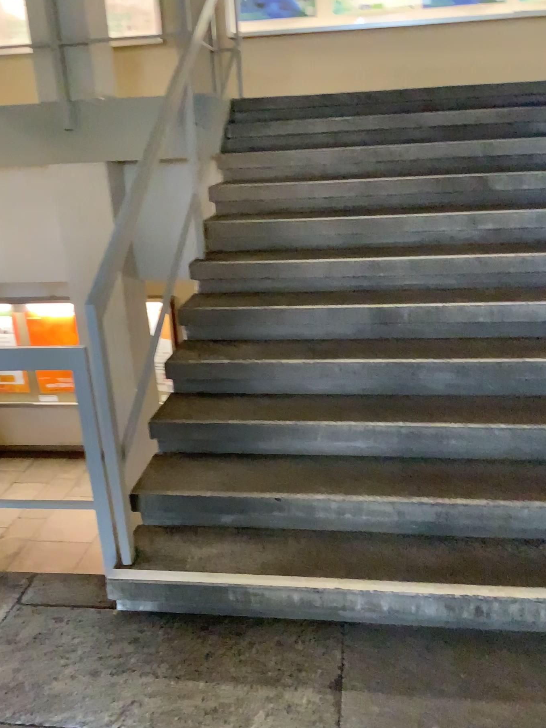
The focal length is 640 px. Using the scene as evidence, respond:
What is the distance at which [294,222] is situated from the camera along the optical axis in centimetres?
346

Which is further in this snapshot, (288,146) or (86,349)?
(288,146)

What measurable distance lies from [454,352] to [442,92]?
222 centimetres

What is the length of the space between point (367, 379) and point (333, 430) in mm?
308

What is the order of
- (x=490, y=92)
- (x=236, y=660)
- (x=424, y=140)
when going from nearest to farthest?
(x=236, y=660)
(x=424, y=140)
(x=490, y=92)

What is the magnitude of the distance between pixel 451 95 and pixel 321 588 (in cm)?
332

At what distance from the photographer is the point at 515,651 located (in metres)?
2.02

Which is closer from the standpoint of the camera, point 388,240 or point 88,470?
point 88,470

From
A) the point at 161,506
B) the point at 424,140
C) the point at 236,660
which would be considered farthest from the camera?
the point at 424,140

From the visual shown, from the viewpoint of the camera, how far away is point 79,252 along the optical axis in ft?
14.3

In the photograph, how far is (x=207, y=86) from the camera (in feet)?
12.6

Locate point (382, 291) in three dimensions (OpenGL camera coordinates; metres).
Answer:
(0.53, 0.35, -3.12)

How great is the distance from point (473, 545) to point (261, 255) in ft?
5.97

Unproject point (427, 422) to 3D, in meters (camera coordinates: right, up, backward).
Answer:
(0.61, -0.23, -2.53)

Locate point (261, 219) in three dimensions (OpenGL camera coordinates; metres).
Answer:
(-0.06, 0.79, -3.50)

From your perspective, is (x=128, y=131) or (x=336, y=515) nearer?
(x=336, y=515)

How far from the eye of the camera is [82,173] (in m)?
4.16

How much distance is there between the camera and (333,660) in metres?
2.01

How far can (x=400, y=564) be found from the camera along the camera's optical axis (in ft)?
7.24

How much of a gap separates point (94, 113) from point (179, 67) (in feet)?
3.51

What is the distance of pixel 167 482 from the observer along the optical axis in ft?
8.05

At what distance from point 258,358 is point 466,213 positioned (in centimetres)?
140

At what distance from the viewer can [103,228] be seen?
413cm
